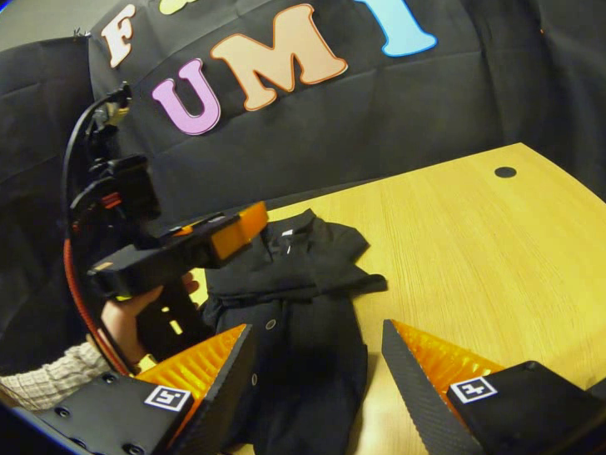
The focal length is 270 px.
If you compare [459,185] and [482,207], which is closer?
[482,207]

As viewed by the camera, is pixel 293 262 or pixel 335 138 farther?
pixel 335 138

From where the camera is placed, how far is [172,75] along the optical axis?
77.9cm

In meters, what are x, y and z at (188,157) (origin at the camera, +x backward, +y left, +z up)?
(-0.985, 0.450, 0.312)

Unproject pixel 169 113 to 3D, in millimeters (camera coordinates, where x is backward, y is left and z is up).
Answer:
(-881, 513, 496)

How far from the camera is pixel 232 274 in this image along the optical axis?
417mm

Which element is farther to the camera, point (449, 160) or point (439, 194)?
point (449, 160)

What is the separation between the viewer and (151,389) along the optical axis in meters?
0.069

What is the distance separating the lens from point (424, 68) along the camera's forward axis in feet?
1.864

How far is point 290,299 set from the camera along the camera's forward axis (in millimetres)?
380

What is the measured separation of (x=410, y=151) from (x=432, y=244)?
0.442 metres

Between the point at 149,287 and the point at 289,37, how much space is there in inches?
32.17

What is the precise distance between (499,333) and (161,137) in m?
1.214

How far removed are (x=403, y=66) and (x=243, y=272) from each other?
0.696 m

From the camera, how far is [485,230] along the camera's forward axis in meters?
0.370

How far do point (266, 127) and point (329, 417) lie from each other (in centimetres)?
84.9

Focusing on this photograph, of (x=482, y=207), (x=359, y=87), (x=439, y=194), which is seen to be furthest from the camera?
(x=359, y=87)

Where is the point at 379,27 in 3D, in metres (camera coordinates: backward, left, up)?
(-0.534, -0.203, 0.618)

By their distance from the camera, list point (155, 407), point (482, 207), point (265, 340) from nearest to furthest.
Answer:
point (155, 407)
point (265, 340)
point (482, 207)

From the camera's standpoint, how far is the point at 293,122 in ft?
2.574

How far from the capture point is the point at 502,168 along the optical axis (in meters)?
0.502

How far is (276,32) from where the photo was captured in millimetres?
616

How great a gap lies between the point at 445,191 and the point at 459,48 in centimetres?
46.9
